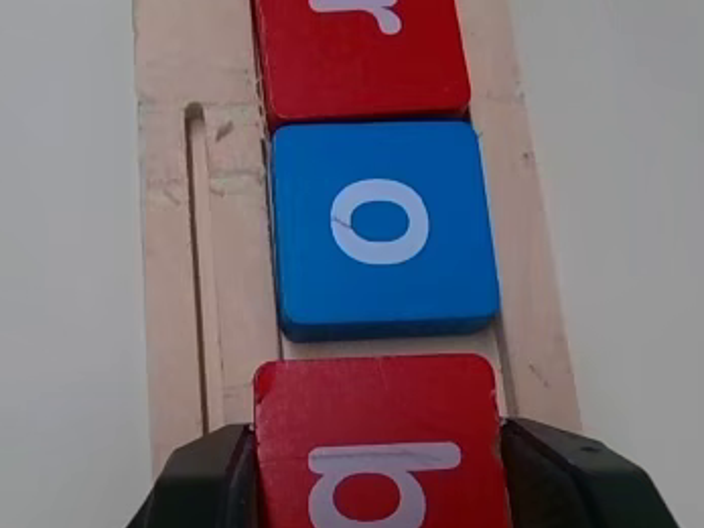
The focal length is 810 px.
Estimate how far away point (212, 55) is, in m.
0.123
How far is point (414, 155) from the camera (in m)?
0.112
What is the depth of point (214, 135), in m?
0.119
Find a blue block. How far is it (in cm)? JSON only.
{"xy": [382, 240], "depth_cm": 10.9}
